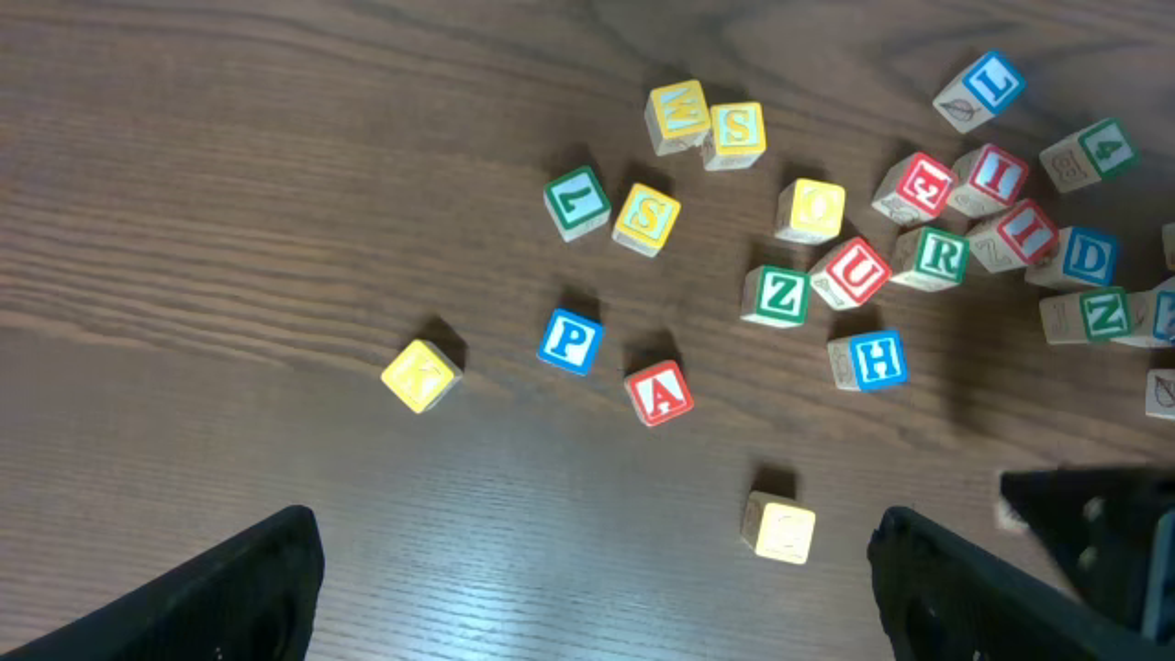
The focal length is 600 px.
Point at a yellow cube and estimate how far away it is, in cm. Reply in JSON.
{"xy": [647, 219], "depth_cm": 34.2}
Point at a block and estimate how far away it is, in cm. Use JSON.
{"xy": [984, 89], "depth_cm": 35.4}
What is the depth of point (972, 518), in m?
0.370
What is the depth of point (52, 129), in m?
0.362
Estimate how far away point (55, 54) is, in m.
0.365
